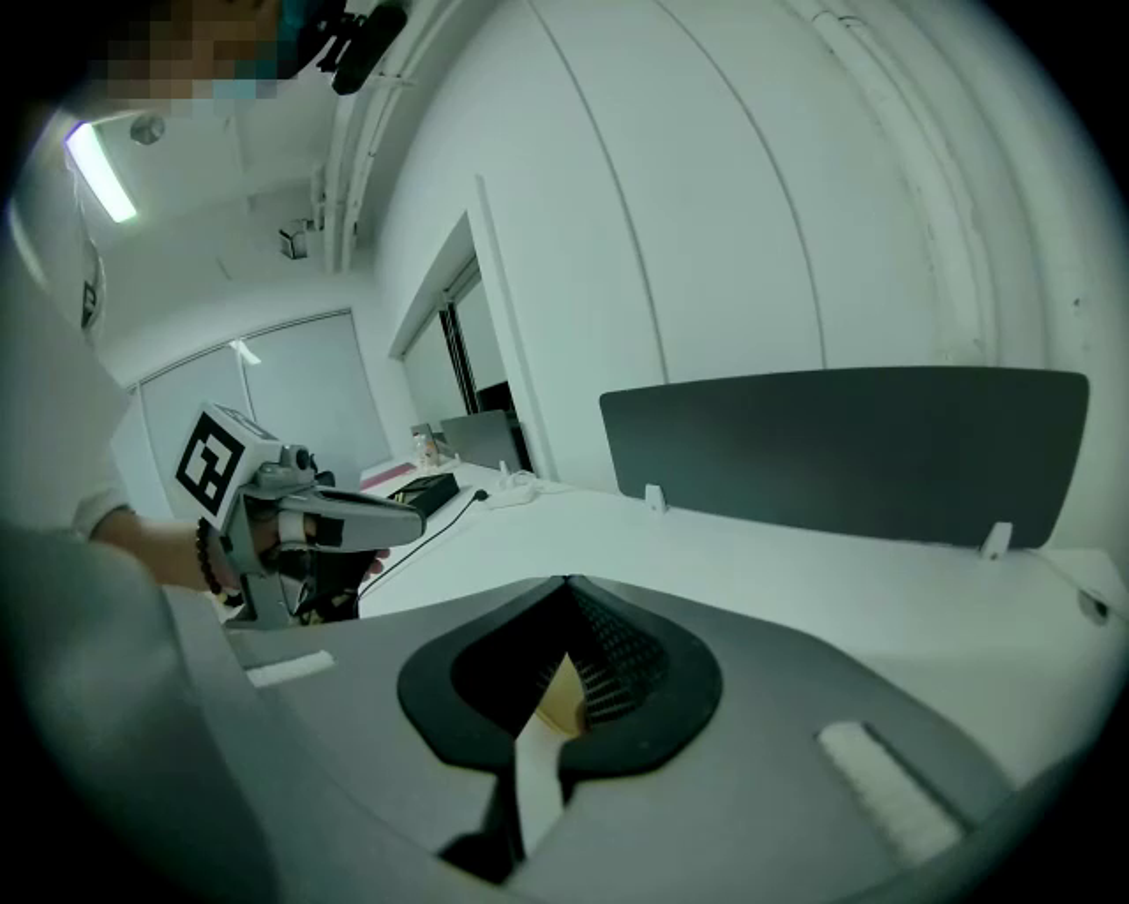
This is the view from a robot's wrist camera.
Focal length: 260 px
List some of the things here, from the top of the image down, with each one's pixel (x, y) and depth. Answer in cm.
gray desk partition: [485, 438]; 105.0 cm
black box: [431, 493]; 83.8 cm
white power strip: [524, 493]; 74.5 cm

